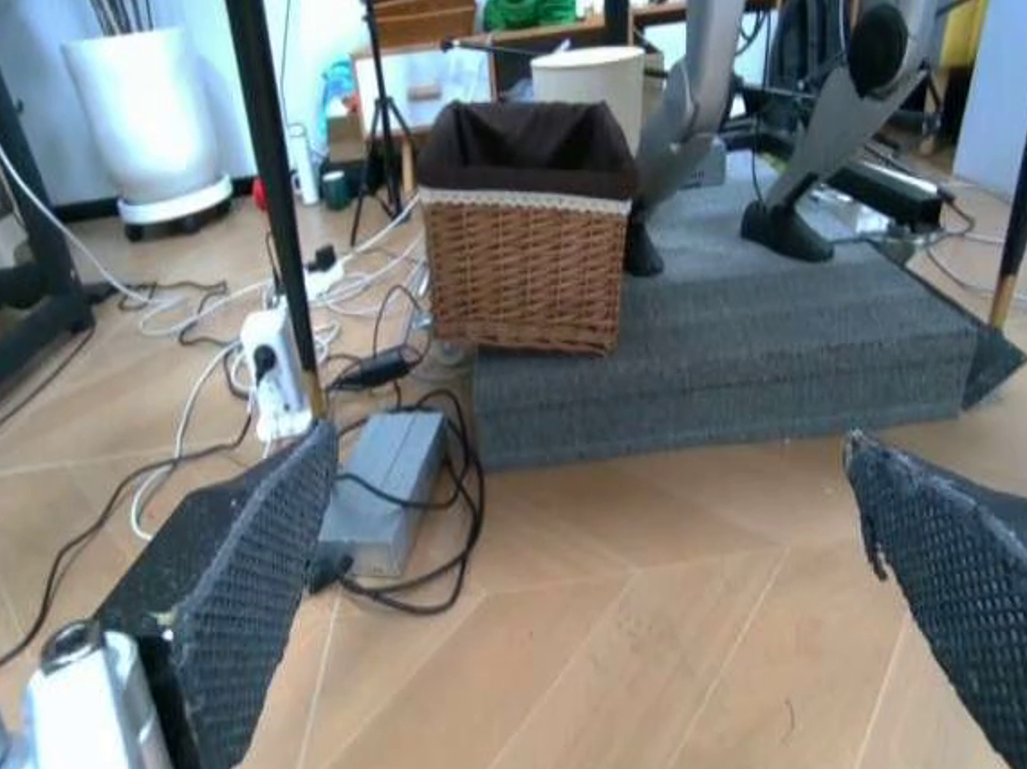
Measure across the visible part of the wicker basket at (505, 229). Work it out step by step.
Physical span: about 28.7 cm
Edges: (426, 229), (625, 229)
Span in pixels = 625 - 426 = 199 px
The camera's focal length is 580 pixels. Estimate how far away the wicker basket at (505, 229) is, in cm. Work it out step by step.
Depth = focal length * physical span / span in pixels = 580 * 28.7 / 199 = 83.6 cm
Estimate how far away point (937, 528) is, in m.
0.099
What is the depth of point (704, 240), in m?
1.224
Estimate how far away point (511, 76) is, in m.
2.094
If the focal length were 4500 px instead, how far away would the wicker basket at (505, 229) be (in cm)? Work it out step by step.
Depth = focal length * physical span / span in pixels = 4500 * 28.7 / 199 = 649.0 cm
